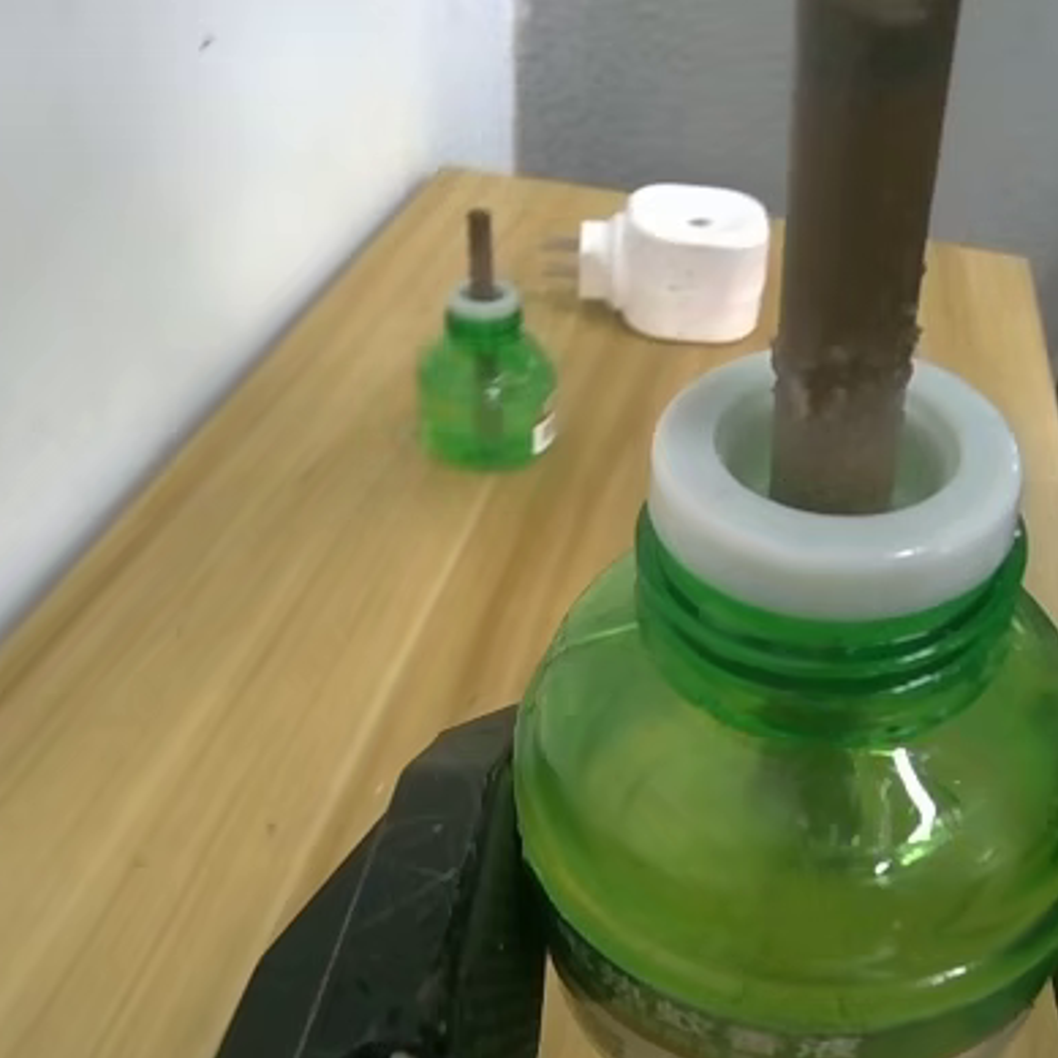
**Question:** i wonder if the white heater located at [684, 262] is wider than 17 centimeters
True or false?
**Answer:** False

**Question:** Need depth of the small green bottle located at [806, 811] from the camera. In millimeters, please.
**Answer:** Approximately 66 millimeters.

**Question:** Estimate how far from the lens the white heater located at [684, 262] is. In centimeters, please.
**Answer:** I'd say 39.9 centimeters.

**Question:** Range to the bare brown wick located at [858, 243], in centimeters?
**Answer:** It's 5.7 centimeters away.

